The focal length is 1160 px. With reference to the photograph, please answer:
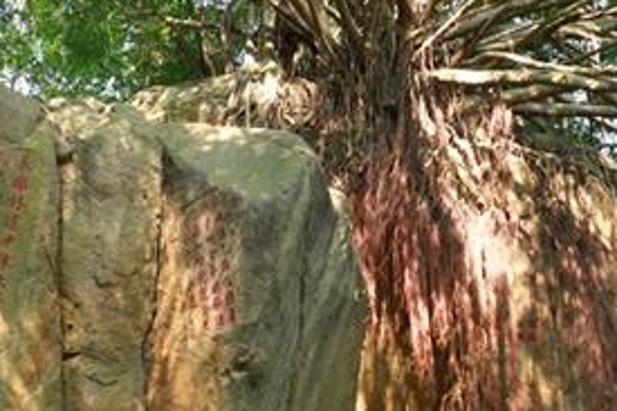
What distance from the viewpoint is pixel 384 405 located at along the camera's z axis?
6.24 meters

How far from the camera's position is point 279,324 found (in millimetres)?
4630

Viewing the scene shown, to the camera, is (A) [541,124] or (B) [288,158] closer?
(B) [288,158]

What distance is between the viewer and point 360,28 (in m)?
6.67

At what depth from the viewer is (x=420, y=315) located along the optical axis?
6.11 m

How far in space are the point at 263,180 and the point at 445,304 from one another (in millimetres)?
1730

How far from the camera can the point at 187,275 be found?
4.65 m

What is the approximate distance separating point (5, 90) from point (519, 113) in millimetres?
3615

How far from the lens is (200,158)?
4.90 m

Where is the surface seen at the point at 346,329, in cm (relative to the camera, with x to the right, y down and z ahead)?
(18, 57, 541)

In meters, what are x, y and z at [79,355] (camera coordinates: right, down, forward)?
(-0.88, 0.58, 4.45)

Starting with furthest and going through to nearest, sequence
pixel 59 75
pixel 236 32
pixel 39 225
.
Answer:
1. pixel 59 75
2. pixel 236 32
3. pixel 39 225

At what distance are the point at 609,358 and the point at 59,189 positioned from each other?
365 cm

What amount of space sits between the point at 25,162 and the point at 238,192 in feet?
2.83

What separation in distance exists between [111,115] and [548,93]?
299cm

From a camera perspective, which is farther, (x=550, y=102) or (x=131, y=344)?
(x=550, y=102)

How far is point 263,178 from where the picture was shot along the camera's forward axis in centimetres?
484

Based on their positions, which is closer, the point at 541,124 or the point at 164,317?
the point at 164,317

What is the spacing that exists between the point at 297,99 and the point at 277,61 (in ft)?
1.90

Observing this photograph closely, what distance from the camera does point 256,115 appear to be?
6890mm

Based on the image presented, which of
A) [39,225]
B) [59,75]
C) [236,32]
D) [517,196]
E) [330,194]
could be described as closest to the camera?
[39,225]

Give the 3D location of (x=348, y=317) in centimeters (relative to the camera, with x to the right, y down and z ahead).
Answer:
(19, 52, 542)

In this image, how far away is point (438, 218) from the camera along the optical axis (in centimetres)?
630
